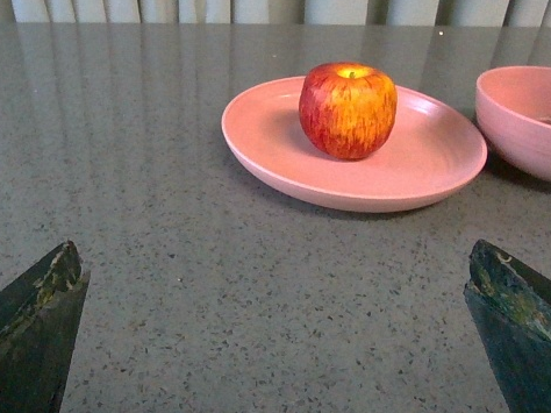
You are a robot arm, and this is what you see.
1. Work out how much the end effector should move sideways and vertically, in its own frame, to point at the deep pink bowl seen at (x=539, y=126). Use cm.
The alignment correction needed for the deep pink bowl seen at (x=539, y=126) in gripper coordinates is 19.3 centimetres right and 6.4 centimetres down.
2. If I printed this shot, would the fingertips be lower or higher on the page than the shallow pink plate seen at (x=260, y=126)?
The fingertips are lower in the shot.
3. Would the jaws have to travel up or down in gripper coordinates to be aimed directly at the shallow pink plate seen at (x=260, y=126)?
For pointing at the shallow pink plate seen at (x=260, y=126), the required vertical shift in the gripper's own frame is down.
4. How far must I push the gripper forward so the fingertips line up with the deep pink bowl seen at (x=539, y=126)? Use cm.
That'd be 18.4 centimetres.
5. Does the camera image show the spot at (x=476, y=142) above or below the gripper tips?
The spot at (x=476, y=142) appears above the gripper tips in the camera image.
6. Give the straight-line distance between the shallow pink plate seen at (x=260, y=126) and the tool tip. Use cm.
The fingertips are 29.3 centimetres from the shallow pink plate seen at (x=260, y=126).
